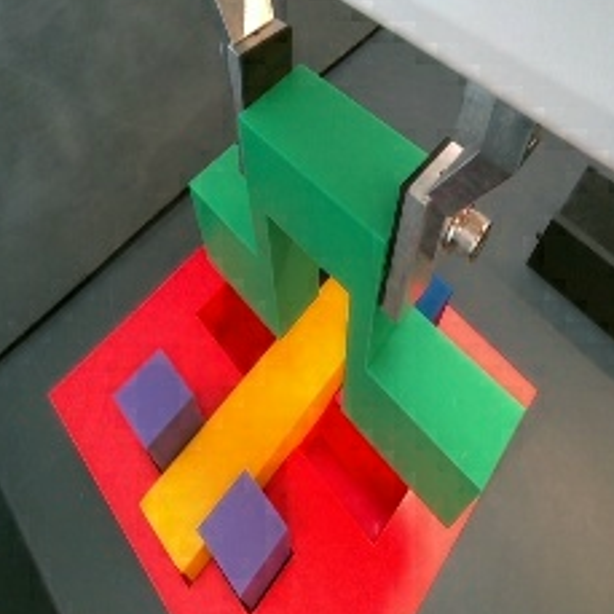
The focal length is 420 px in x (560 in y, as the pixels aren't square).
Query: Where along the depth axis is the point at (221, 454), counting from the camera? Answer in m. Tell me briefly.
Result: I'd estimate 0.230 metres.
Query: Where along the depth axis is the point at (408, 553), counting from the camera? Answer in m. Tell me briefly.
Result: I'd estimate 0.238 metres.
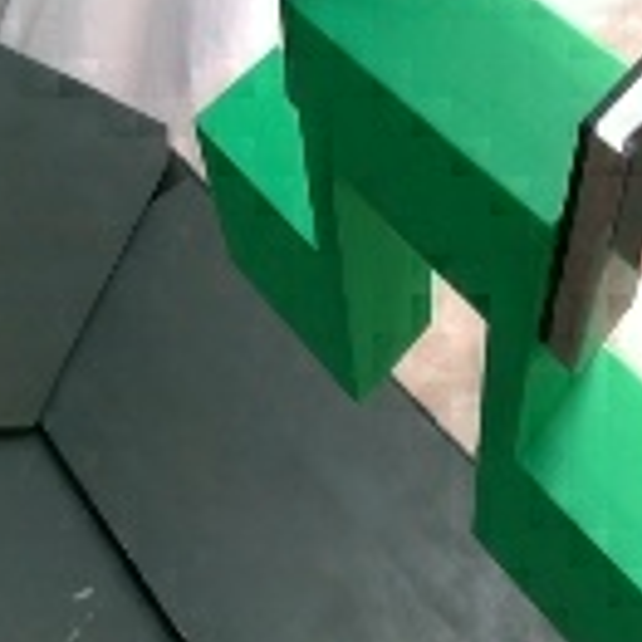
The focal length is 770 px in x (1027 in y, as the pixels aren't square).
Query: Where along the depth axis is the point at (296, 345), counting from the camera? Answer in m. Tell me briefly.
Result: I'd estimate 0.575 metres.
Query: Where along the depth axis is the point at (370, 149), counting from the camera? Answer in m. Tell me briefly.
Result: I'd estimate 0.133 metres.
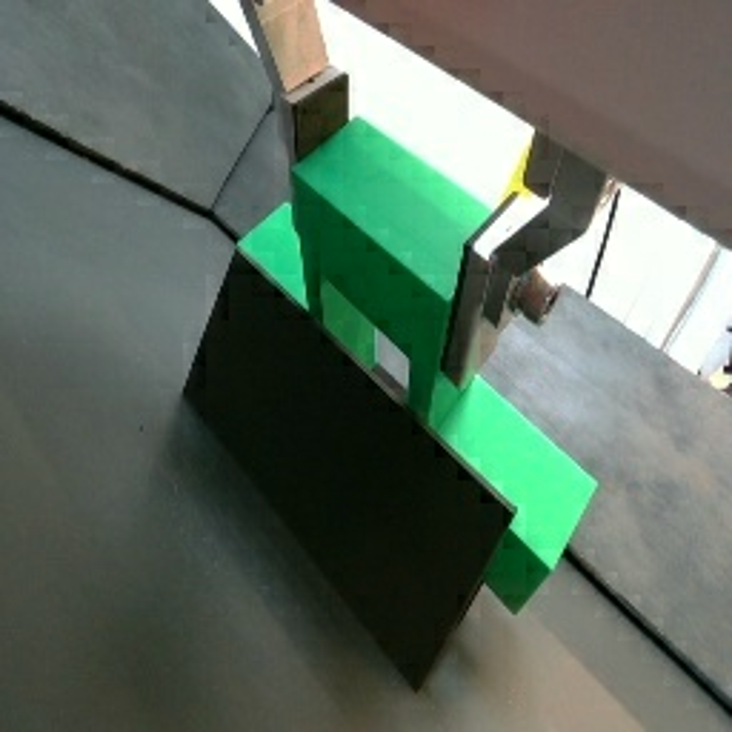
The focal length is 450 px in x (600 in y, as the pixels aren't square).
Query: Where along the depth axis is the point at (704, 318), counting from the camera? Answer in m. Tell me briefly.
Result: I'd estimate 0.449 metres.
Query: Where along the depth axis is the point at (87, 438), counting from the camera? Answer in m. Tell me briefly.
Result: I'd estimate 0.125 metres.
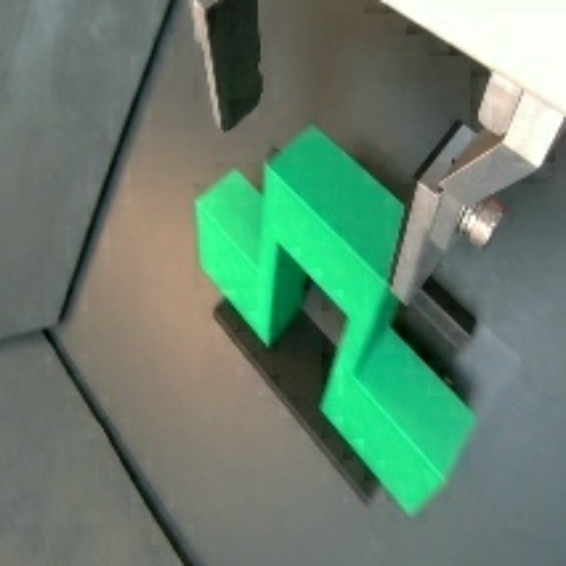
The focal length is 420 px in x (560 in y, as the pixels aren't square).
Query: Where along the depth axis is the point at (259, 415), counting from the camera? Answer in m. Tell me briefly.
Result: I'd estimate 0.286 metres.
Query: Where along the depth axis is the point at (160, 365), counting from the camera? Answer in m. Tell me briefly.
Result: I'd estimate 0.327 metres.
